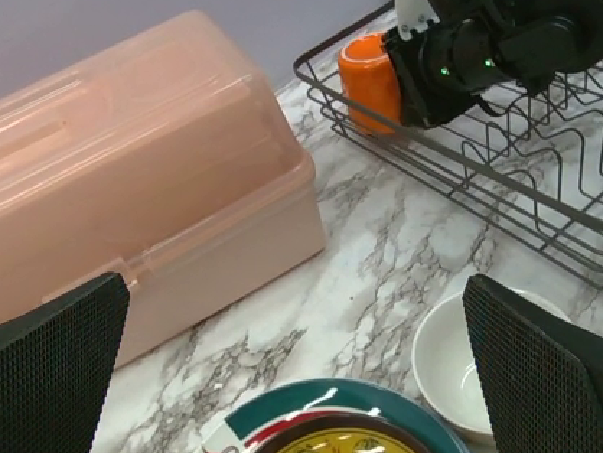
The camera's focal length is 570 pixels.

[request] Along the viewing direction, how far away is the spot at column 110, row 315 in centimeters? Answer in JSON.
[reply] {"estimate_cm": 14.2}
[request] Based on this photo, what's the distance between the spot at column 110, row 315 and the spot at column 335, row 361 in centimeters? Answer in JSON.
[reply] {"estimate_cm": 36.5}
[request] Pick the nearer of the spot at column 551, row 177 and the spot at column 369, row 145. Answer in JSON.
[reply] {"estimate": "spot at column 551, row 177"}
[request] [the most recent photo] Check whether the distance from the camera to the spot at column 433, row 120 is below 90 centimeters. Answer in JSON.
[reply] {"estimate": true}
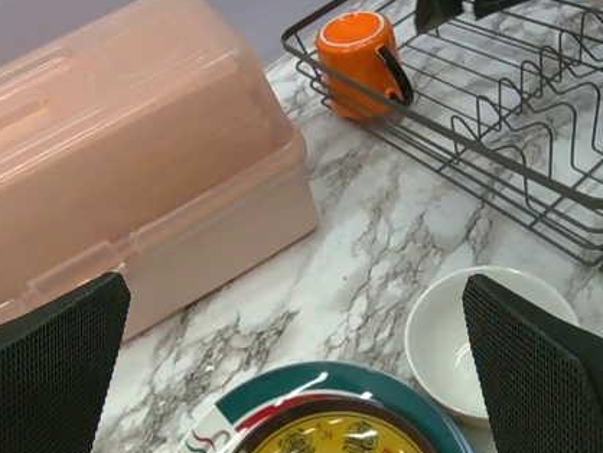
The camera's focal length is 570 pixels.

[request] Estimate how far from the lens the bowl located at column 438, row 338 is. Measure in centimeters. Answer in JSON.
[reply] {"estimate_cm": 42.3}
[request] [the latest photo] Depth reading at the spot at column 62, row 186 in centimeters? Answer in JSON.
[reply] {"estimate_cm": 41.8}
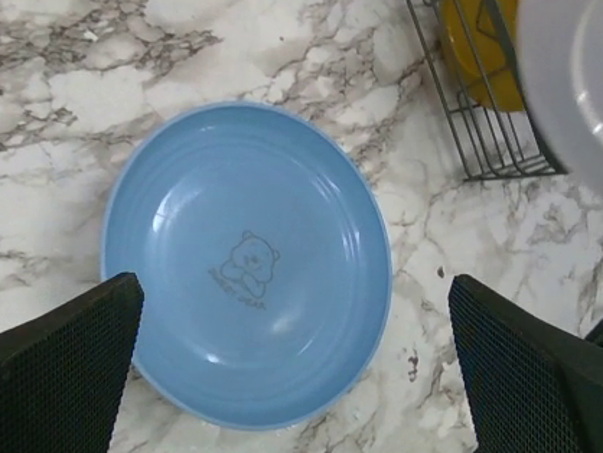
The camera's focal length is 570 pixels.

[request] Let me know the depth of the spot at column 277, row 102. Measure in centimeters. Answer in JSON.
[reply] {"estimate_cm": 42.4}
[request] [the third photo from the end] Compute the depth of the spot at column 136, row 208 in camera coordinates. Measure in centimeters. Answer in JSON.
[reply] {"estimate_cm": 44.9}
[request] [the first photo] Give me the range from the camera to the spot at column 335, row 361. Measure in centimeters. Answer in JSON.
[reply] {"estimate_cm": 48.6}
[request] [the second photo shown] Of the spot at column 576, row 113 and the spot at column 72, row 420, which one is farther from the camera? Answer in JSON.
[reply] {"estimate": "spot at column 576, row 113"}
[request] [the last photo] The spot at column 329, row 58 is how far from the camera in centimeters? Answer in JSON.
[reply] {"estimate_cm": 45.6}
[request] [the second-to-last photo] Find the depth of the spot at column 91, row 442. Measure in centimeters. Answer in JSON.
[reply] {"estimate_cm": 13.1}
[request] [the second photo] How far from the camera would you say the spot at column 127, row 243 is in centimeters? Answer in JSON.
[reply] {"estimate_cm": 45.3}
